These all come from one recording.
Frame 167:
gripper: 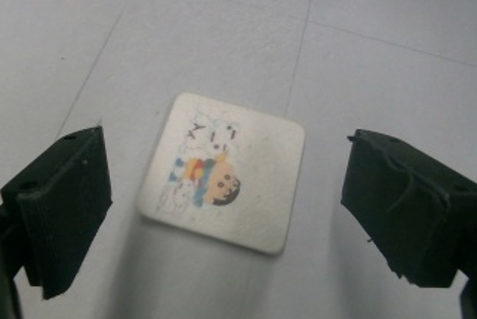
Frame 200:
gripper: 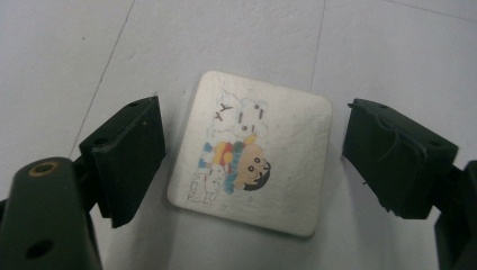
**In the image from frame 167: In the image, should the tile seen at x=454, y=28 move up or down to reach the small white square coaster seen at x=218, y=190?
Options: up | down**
down

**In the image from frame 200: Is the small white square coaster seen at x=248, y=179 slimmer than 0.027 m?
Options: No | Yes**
No

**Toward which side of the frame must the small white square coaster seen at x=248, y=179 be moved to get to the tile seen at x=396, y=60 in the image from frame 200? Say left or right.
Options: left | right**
right

